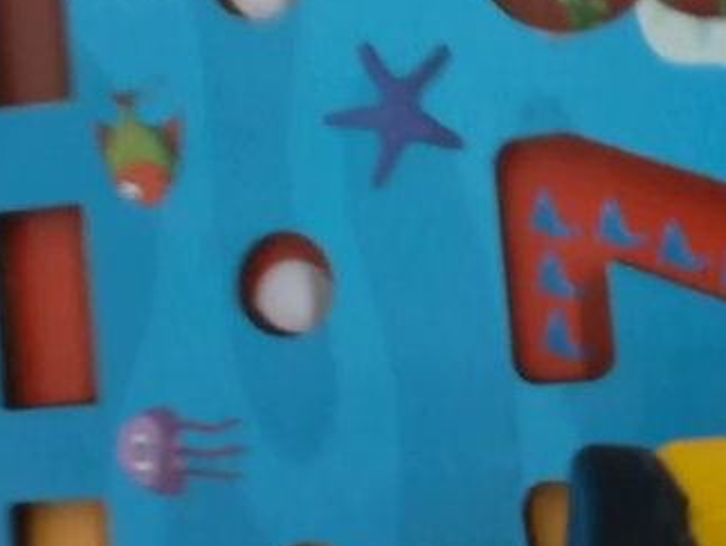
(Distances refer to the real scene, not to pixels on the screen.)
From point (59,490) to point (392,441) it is four centimetres.
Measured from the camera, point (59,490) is seventeen centimetres away.
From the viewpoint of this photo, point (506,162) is fifteen centimetres away.
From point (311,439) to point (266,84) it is four centimetres.
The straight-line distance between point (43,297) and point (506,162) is six centimetres.
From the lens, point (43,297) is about seventeen centimetres away.
